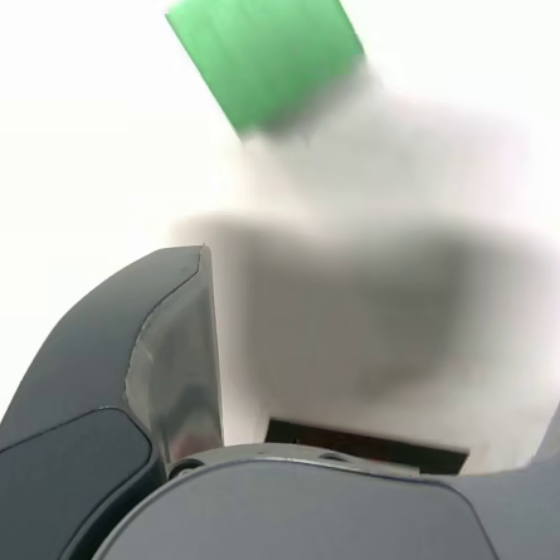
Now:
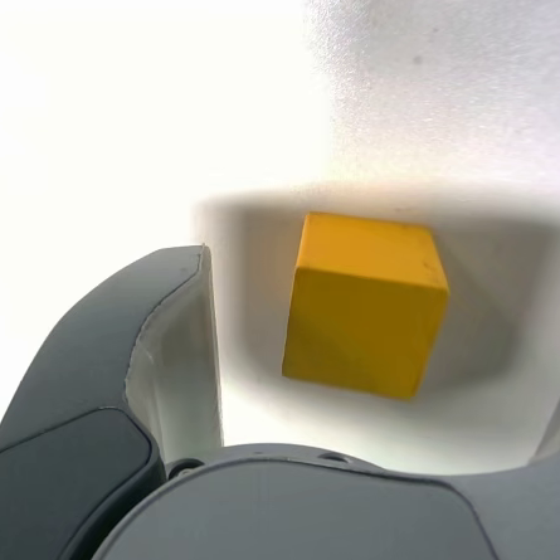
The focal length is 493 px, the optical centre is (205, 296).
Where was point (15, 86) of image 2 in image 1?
out of view
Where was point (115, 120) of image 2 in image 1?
out of view
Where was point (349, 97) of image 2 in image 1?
out of view
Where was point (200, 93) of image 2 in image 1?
out of view
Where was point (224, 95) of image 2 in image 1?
out of view
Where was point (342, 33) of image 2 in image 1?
out of view
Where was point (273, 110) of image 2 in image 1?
out of view
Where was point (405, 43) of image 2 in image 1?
out of view
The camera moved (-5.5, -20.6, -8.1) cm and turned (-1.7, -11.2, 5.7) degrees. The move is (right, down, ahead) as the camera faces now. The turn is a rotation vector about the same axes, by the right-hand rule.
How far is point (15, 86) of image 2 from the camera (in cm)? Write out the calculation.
In image 1: out of view, so can't triangulate
Depth by eye ~ 16.7 cm
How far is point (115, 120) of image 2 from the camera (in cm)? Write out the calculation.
In image 1: out of view, so can't triangulate
Depth by eye ~ 16.5 cm
